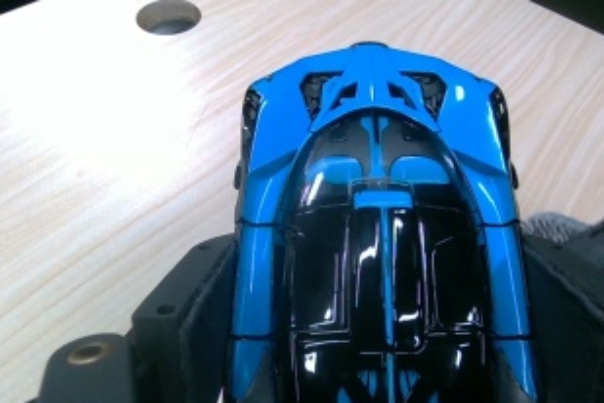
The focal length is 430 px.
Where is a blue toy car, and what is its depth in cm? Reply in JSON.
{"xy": [382, 362], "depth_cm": 7.4}
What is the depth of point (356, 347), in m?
0.075
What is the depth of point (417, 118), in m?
0.092
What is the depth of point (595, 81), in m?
0.332
